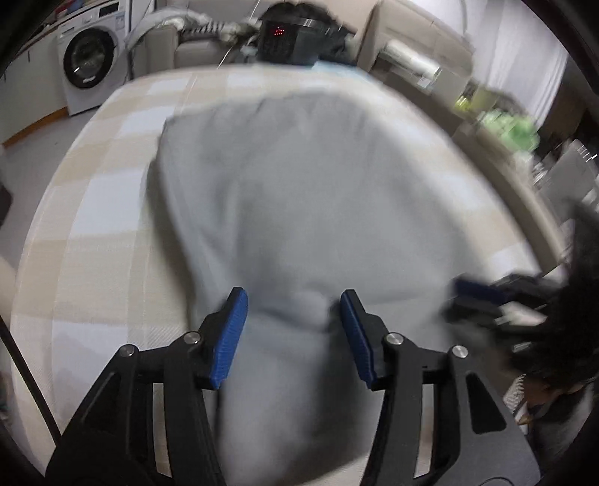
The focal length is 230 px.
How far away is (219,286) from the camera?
0.431 ft

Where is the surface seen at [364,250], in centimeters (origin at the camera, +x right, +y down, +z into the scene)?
(5.2, 1.1, 16.7)

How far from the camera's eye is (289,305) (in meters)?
0.129

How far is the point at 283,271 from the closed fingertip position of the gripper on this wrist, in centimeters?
1.8

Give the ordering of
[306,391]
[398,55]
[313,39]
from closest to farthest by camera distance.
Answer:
[306,391] → [313,39] → [398,55]

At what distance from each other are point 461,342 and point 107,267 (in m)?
0.287

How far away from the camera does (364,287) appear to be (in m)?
0.147

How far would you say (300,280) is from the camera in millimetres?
138

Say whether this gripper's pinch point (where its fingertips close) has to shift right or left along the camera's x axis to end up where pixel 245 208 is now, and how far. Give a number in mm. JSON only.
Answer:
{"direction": "left", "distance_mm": 37}

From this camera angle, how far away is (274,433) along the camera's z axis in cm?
8.4

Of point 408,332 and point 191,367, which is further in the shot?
point 408,332

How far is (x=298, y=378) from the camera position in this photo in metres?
0.106

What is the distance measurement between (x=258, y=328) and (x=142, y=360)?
0.227 feet

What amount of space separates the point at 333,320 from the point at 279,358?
38 millimetres

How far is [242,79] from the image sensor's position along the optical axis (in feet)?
1.390

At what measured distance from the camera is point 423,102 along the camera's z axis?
1.875 ft

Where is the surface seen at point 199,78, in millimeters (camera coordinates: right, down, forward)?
(-217, -356, 402)

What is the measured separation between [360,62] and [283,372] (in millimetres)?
2670

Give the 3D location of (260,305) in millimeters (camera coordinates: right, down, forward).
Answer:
(-20, 41, 130)

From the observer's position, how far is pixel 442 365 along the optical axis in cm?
6.4

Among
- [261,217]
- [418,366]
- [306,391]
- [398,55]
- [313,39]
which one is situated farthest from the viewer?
[398,55]

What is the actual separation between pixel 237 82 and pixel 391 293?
49.0 centimetres

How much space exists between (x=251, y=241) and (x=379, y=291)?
3.68 inches

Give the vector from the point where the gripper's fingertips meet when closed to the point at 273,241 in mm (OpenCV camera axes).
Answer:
(-14, -31, 21)

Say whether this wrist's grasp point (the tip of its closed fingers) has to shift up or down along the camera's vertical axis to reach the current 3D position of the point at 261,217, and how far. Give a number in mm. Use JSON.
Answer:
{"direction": "up", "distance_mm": 48}

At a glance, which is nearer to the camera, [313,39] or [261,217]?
[261,217]
